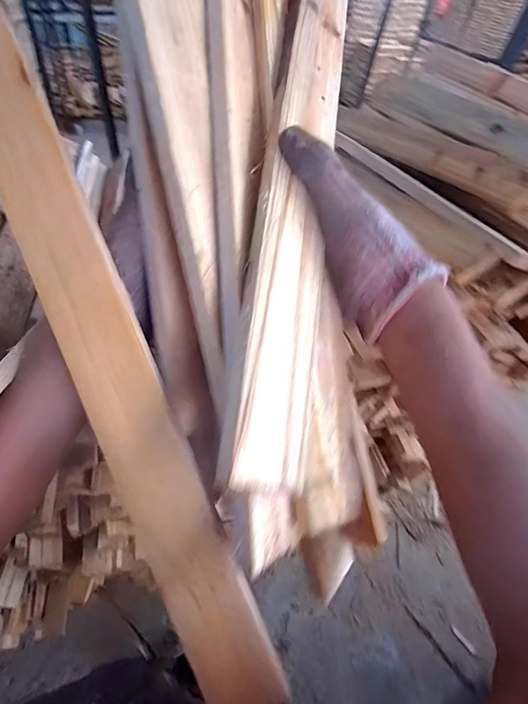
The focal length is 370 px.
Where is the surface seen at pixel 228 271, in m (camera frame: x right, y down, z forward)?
(-0.024, -0.053, 0.241)

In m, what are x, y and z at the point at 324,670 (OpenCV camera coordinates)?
(0.192, 1.022, 1.196)

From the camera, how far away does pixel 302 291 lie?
9.69 inches

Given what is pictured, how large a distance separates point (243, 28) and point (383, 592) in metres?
1.627

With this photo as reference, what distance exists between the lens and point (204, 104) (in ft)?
0.850

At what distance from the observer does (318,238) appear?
0.263 metres

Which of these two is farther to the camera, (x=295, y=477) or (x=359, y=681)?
(x=359, y=681)

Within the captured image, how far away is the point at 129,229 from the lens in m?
0.262

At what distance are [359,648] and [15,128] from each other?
5.219 feet

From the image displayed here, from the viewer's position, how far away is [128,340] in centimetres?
23.4

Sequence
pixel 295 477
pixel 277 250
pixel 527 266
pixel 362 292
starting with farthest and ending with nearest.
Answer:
1. pixel 527 266
2. pixel 362 292
3. pixel 277 250
4. pixel 295 477

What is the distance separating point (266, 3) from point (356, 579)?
5.324 feet

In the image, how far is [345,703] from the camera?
114.5cm

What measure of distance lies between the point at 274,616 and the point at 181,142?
1.454 metres

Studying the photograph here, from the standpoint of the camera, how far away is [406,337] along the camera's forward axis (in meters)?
0.260

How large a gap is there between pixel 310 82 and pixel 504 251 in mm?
280

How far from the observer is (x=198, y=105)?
255mm

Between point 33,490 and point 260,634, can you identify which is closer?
point 260,634

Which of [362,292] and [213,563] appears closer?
[213,563]

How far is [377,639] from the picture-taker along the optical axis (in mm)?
1264

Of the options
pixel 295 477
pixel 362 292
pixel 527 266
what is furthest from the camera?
pixel 527 266

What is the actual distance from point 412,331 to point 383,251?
56 mm

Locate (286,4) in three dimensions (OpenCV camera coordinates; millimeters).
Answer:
(18, -284, 306)
